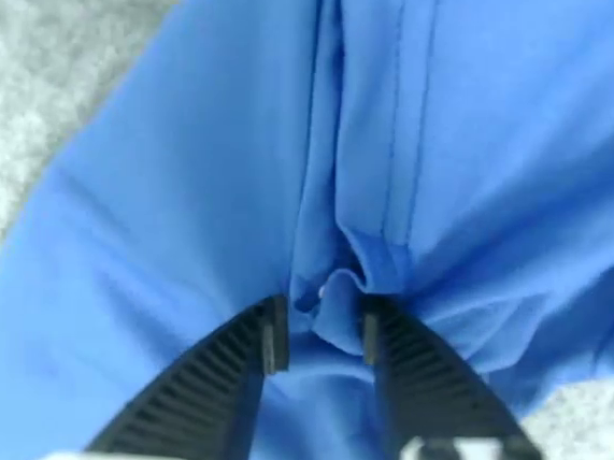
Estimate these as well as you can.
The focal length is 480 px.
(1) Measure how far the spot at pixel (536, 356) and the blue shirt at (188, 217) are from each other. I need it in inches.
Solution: It's about 3.7 inches.
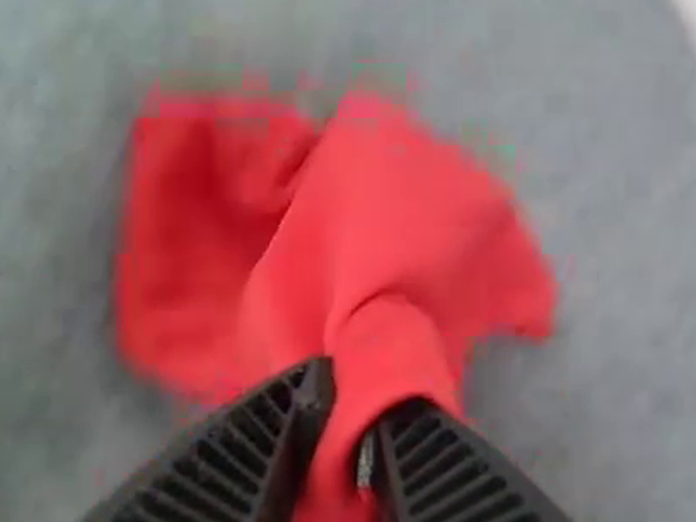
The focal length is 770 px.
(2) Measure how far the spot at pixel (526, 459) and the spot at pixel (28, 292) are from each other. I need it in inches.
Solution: It's about 9.0 inches.
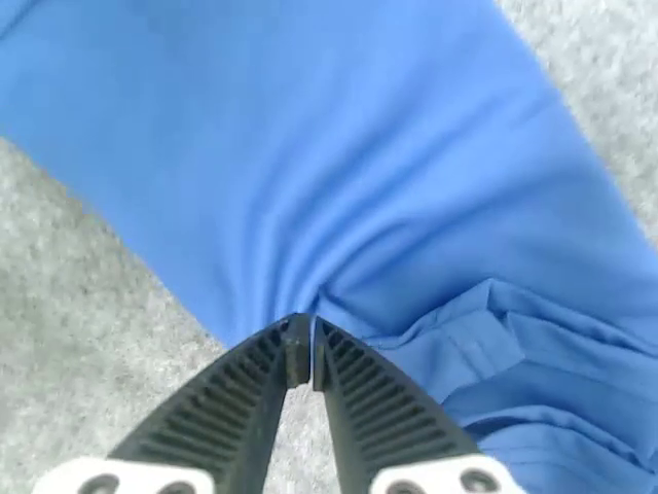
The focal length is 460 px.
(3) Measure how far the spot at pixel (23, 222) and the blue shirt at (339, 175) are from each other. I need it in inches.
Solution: It's about 4.5 inches.
